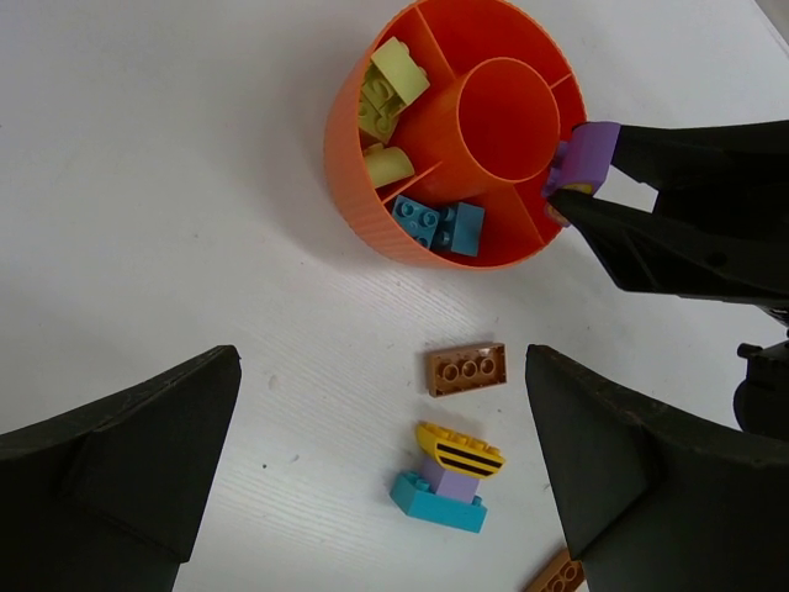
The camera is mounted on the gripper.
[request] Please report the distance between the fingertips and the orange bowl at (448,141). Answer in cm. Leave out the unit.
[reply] 13.5
